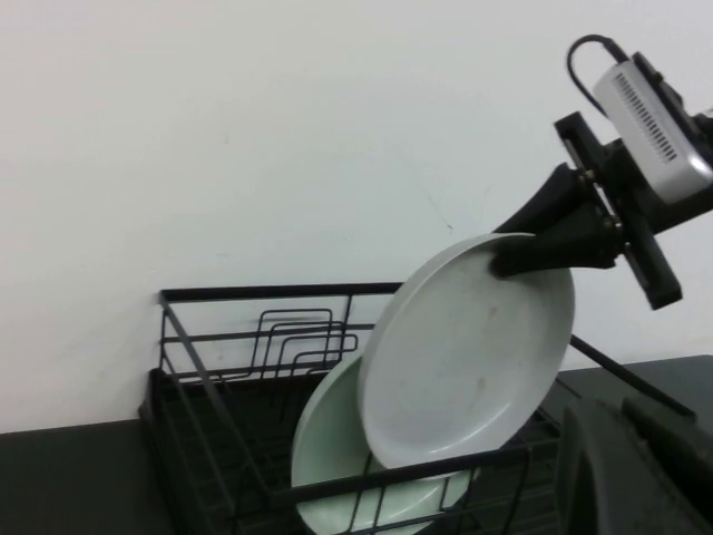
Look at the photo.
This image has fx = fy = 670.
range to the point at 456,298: 19 in
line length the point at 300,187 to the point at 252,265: 4 in
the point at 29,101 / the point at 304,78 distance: 9 in
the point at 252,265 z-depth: 27 in
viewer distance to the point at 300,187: 26 in
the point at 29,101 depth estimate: 21 in
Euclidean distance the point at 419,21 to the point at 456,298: 12 in
